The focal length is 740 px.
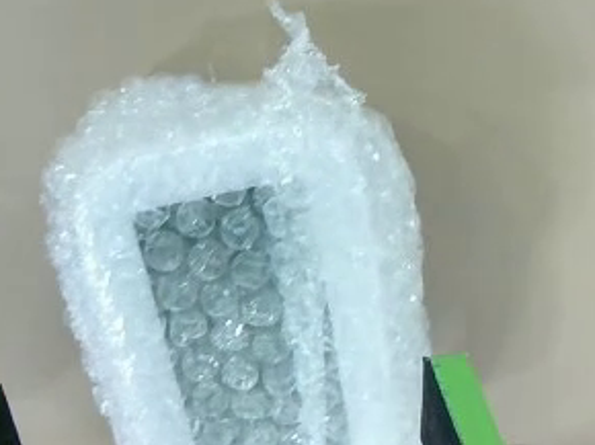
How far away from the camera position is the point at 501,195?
9.10 inches

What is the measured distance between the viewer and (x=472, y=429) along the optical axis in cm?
11.8

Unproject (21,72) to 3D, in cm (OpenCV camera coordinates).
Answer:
(-7.8, -4.3, 20.0)

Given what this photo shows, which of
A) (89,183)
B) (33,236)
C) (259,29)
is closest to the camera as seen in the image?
(89,183)

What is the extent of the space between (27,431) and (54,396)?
0.084 ft

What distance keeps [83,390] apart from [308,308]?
5.04 inches

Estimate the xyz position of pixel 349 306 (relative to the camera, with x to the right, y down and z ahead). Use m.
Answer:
(0.013, 0.020, 0.176)

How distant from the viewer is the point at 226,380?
0.596 ft

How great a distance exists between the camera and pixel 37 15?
19.1 centimetres

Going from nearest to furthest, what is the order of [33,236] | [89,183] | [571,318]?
[89,183]
[33,236]
[571,318]

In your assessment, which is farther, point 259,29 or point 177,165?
point 259,29

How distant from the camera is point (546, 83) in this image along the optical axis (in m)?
0.21

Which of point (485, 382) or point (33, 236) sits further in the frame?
point (485, 382)

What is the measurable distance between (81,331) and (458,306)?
0.13 metres

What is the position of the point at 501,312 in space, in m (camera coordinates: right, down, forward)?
(0.073, 0.032, 0.257)

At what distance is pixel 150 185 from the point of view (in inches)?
6.43

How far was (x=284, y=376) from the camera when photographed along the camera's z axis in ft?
0.60

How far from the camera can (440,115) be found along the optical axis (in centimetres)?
21.6

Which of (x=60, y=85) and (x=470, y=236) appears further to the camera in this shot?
(x=470, y=236)

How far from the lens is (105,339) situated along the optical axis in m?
0.18

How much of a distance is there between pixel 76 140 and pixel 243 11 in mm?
59

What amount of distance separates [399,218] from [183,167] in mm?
51

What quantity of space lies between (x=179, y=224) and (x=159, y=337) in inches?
1.18
